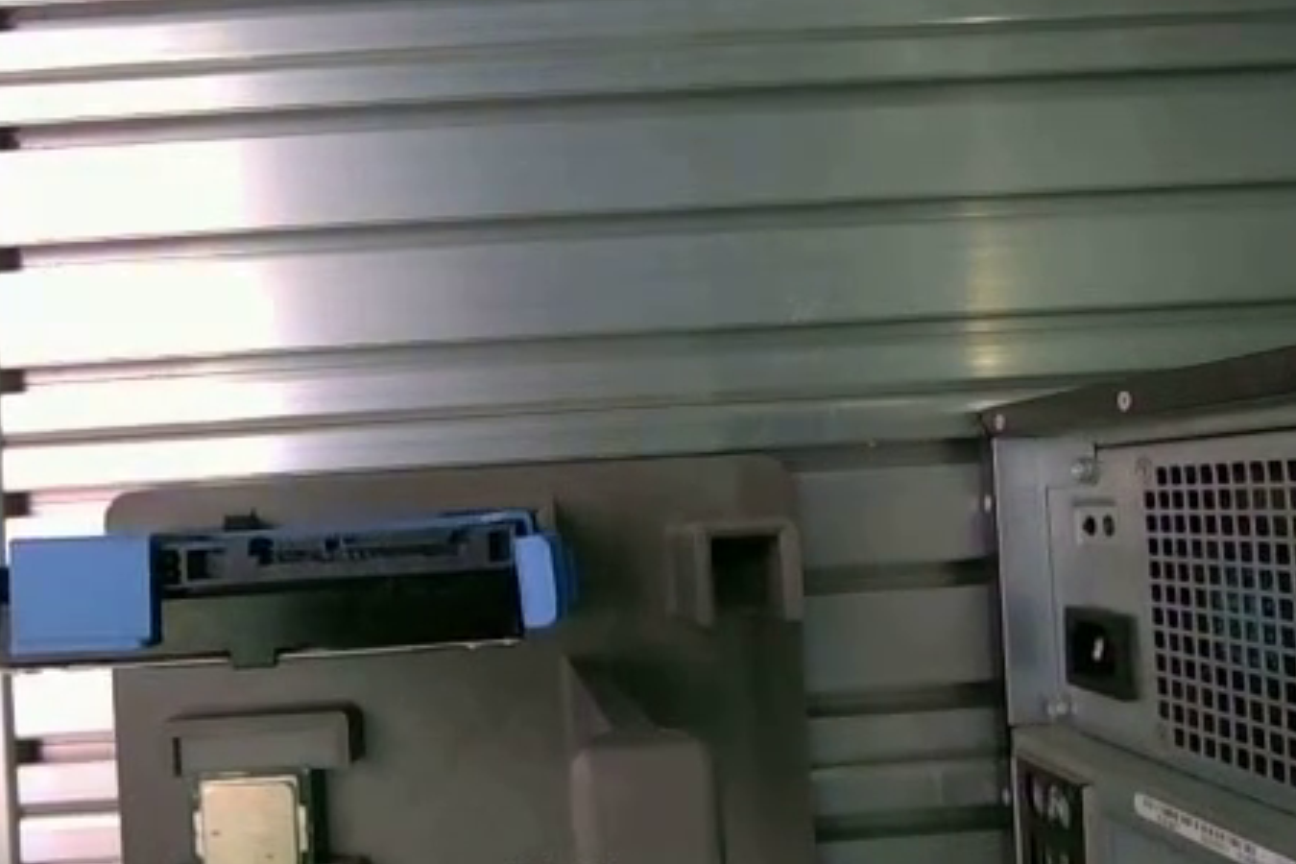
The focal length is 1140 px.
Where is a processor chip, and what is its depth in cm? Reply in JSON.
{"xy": [252, 828], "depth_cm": 34.3}
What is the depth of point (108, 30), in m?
0.371
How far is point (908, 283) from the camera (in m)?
0.371
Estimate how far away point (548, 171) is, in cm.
37.1
